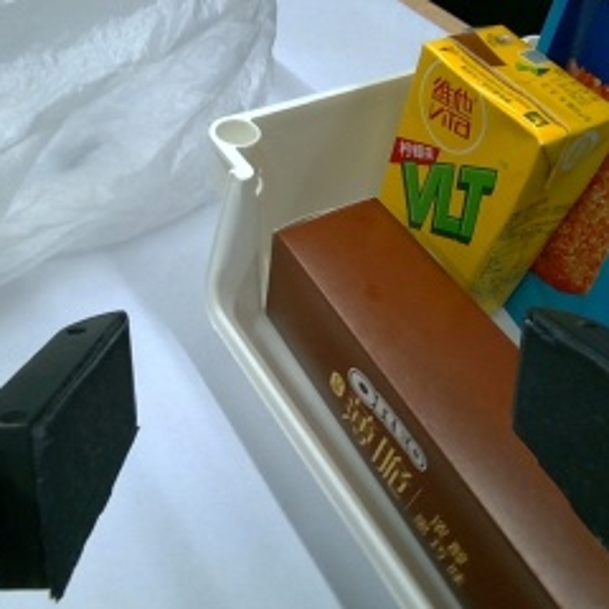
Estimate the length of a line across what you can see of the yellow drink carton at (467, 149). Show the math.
Actual size ≈ 7.5 cm
Endpoints: (403, 103), (562, 217)
Apparent size = √((562 − 403)² + (217 − 103)²) = 196 px
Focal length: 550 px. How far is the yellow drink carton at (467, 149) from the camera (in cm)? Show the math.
Distance = focal length × actual size ÷ apparent size = 550 × 7.5 ÷ 196 = 21.0 cm
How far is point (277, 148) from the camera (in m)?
0.228
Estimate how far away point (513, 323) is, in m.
0.262
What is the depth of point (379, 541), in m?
0.171
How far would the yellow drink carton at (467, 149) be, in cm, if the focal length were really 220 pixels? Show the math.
Distance = focal length × actual size ÷ apparent size = 220 × 7.5 ÷ 196 = 8.4 cm
